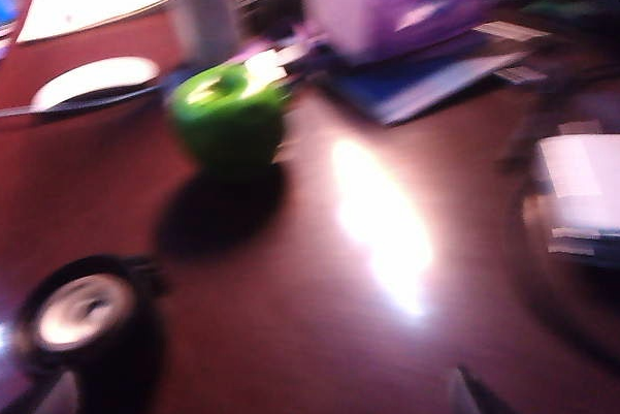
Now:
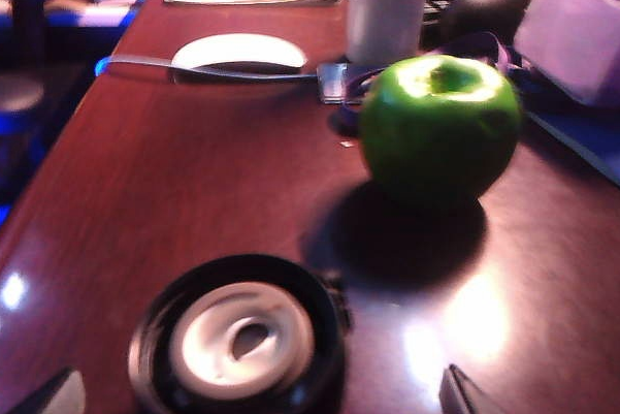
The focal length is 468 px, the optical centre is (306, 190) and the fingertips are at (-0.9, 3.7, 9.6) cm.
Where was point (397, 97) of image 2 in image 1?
[183, 111]
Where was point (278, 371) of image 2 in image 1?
[104, 325]
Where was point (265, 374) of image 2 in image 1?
[97, 329]
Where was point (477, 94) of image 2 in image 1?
[239, 96]
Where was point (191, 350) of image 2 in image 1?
[50, 329]
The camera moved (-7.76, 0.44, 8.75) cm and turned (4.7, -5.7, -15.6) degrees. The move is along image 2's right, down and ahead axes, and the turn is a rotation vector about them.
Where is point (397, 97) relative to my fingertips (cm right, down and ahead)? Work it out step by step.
Match in image 1: (183, 111)
Lens distortion: small
Corrected for the turn = (183, 111) rotated by (-4.7, 5.7, 15.6) degrees = (252, 128)
Shift in x = 252 - 397 = -145 px
Pixels from centre = 252 - 306 = -54 px
Depth = (focal length * move right - pixels from centre * move ahead) / shift = (468 * (-7.76) - (-54) * 8.75) / (-145) = (-3631.68 - (-472.5)) / (-145) = -3159.18 / (-145) = 21.8 cm
Right of the camera = (x - centre x) * depth / focal length = (397 - 306) * 21.8 / 468 = 4.2 cm
Down from the camera = (y - centre y) * depth / focal length = (97 - 190) * 21.8 / 468 = -4.3 cm
From the fingertips = (right, down, depth) - fingertips = (4.2, -4.3, 21.8) - (-0.9, 3.7, 9.6) = (5.1, -8.0, 12.2) cm
Between the fingers? no
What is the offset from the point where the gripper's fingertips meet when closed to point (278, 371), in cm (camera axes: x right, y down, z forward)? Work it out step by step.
Match in image 1: (104, 325)
Lens distortion: small
Corrected for the turn = (104, 325) rotated by (-4.7, 5.7, 15.6) degrees = (120, 308)
Shift in x = 120 - 278 = -158 px
Pixels from centre = 120 - 306 = -186 px
Depth = (focal length * move right - pixels from centre * move ahead) / shift = (468 * (-7.76) - (-186) * 8.75) / (-158) = (-3631.68 - (-1627.5)) / (-158) = -2004.18 / (-158) = 12.7 cm
Right of the camera = (x - centre x) * depth / focal length = (278 - 306) * 12.7 / 468 = -0.8 cm
Down from the camera = (y - centre y) * depth / focal length = (371 - 190) * 12.7 / 468 = 4.9 cm
From the fingertips = (right, down, depth) - fingertips = (-0.8, 4.9, 12.7) - (-0.9, 3.7, 9.6) = (0.1, 1.2, 3.1) cm
Between the fingers? no
